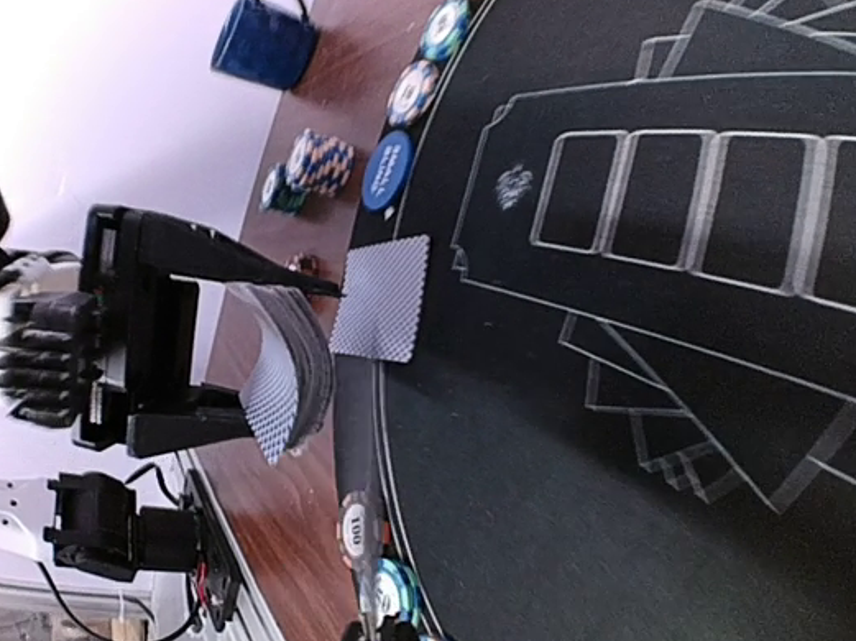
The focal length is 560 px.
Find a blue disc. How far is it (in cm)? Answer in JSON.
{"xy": [388, 170], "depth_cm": 30.6}
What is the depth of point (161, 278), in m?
0.22
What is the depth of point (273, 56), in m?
0.48
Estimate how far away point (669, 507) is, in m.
0.14
